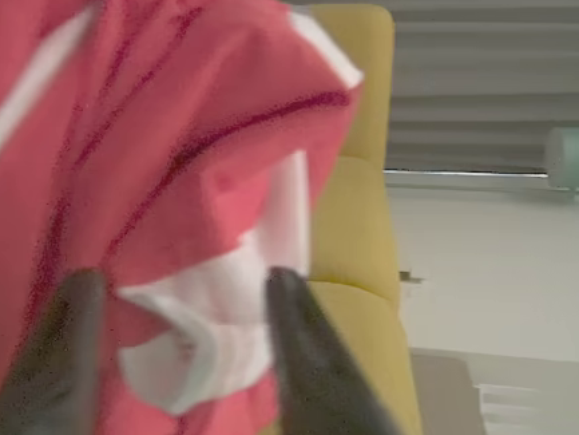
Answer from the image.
please estimate depth for point (x=399, y=150)
(Unit: centimetres)
Answer: Estimated at 380cm.
please estimate depth for point (x=444, y=154)
(Unit: centimetres)
Answer: Estimated at 381cm.
please estimate depth for point (x=60, y=82)
(Unit: centimetres)
Answer: Estimated at 12cm.
please estimate depth for point (x=447, y=182)
(Unit: centimetres)
Answer: Estimated at 365cm.
please estimate depth for point (x=578, y=119)
(Unit: centimetres)
Answer: Estimated at 371cm.
